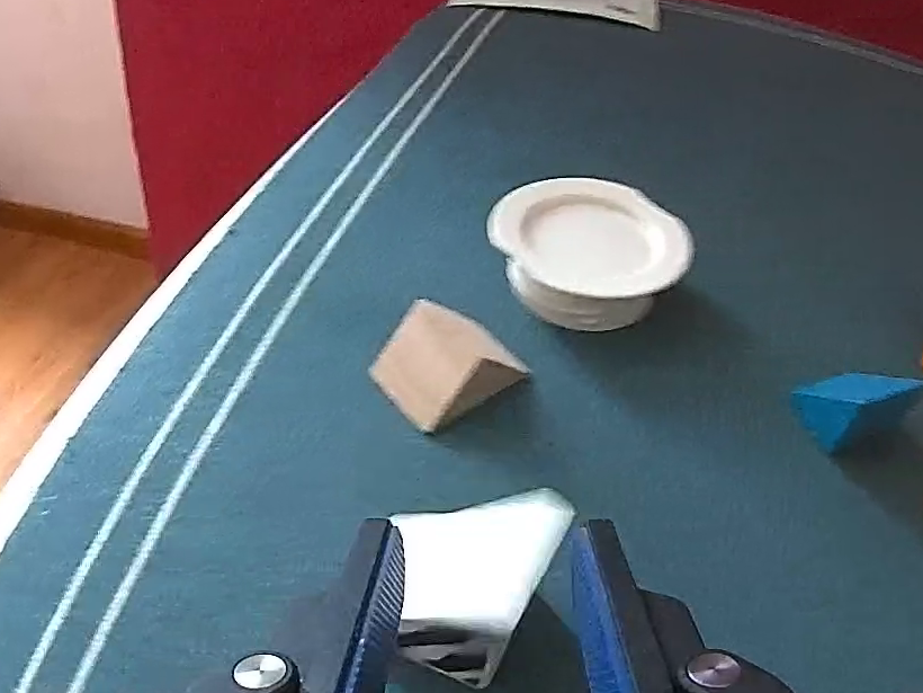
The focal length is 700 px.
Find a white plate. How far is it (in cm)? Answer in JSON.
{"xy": [580, 234], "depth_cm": 22.9}
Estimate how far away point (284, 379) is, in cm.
20.5
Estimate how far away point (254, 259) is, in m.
0.24
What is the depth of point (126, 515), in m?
0.17
